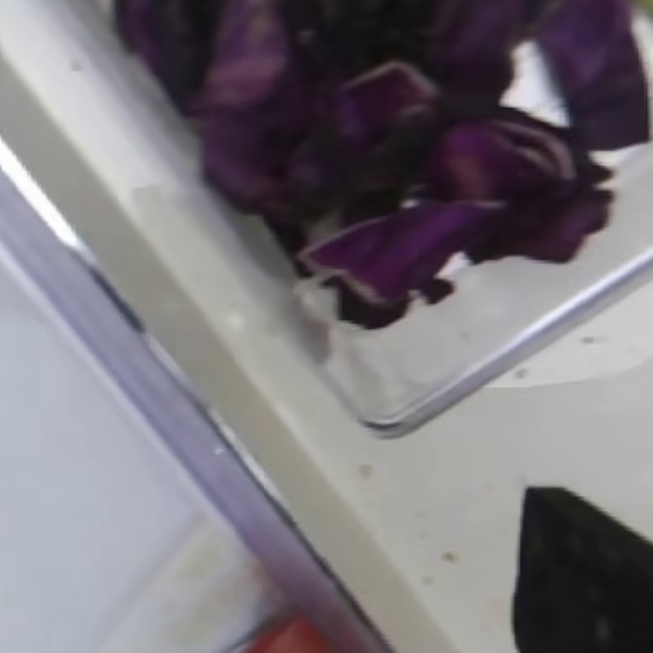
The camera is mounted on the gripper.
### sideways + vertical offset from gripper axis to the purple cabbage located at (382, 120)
To line the gripper up with the purple cabbage located at (382, 120) in its own frame, it should move 3.0 centimeters right and 4.7 centimeters up.

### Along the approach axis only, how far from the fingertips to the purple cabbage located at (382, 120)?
For the fingertips to be even with the purple cabbage located at (382, 120), the arm must advance 8.5 centimeters.

